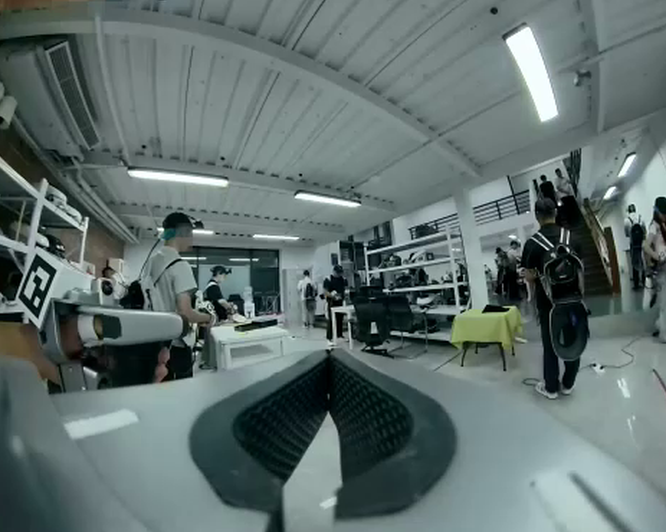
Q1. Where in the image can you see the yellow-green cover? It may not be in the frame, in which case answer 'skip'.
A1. (488, 327)

